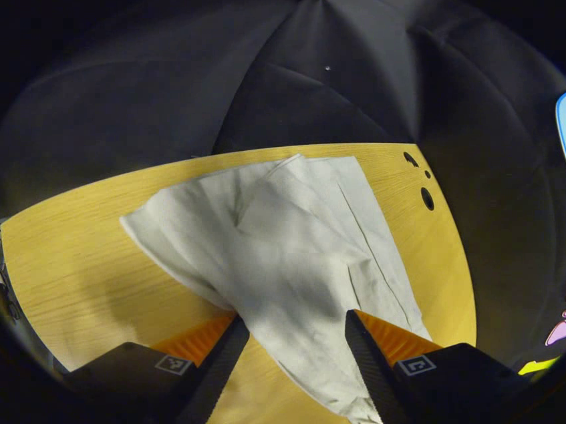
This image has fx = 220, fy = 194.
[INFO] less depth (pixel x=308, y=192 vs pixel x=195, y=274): pixel x=195, y=274
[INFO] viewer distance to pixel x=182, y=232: 0.130 m
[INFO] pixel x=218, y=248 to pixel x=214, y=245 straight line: 0.004 m
